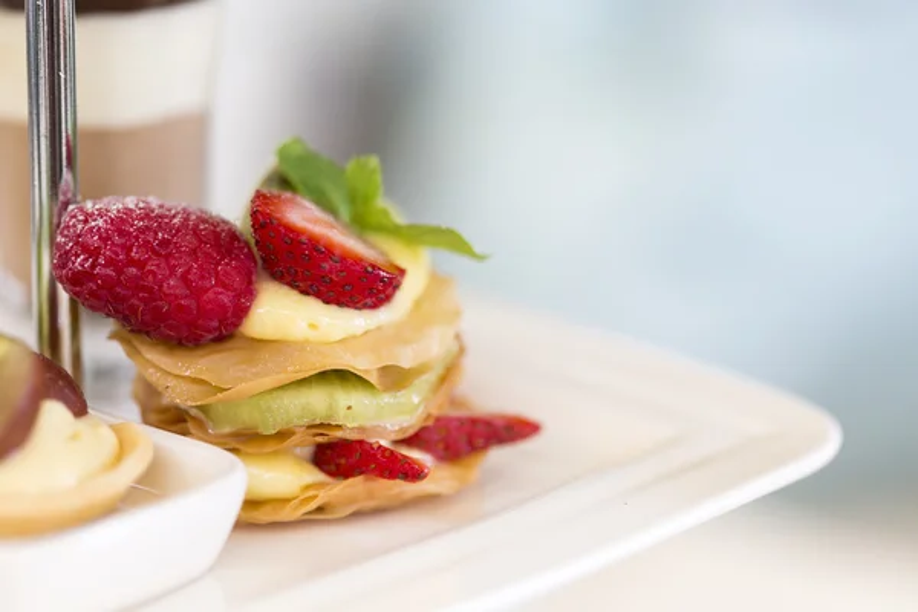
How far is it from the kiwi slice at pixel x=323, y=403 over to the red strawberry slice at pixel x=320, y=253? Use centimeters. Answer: roughly 2.0 cm
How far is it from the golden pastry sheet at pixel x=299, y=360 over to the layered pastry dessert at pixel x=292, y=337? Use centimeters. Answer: roughly 0.4 cm
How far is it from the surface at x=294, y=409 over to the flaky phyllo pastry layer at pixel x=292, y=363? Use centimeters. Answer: roughly 0.7 cm
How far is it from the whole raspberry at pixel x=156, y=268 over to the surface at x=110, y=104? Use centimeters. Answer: roughly 7.0 cm
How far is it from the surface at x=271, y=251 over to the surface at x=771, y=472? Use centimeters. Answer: roughly 7.9 cm
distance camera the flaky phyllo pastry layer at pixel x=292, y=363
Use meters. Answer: roughly 0.284 m
